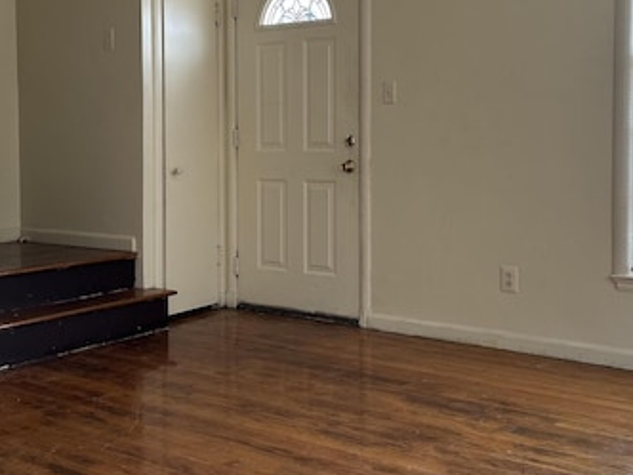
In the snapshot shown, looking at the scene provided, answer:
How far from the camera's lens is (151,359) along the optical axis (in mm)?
4113

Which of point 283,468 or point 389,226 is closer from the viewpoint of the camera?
point 283,468

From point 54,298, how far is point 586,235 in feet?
9.14

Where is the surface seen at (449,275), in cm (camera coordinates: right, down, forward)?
(73, 20, 446)

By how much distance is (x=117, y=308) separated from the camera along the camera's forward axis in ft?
14.6

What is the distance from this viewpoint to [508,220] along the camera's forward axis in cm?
421

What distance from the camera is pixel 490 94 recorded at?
13.8ft

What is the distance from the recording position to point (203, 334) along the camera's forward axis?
15.3 ft

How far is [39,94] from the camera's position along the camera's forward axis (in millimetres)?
5297

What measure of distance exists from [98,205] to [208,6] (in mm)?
1438

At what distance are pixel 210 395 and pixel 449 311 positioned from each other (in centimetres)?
154

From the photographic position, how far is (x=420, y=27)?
4.41m

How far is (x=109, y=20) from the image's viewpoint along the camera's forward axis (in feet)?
15.9

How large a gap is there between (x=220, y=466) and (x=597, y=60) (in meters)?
2.57

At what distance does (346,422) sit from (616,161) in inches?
71.5

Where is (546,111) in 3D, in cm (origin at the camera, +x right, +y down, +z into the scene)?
(116, -63, 402)

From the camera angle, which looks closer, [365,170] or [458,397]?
[458,397]

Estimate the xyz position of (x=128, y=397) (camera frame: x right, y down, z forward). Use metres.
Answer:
(-0.79, 0.67, 3.50)

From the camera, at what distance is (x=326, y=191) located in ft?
16.1

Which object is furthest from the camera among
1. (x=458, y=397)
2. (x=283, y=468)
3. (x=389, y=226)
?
(x=389, y=226)

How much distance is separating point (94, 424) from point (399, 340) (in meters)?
1.87

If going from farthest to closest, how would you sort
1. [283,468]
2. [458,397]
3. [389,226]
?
[389,226] → [458,397] → [283,468]

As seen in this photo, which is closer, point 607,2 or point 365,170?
point 607,2
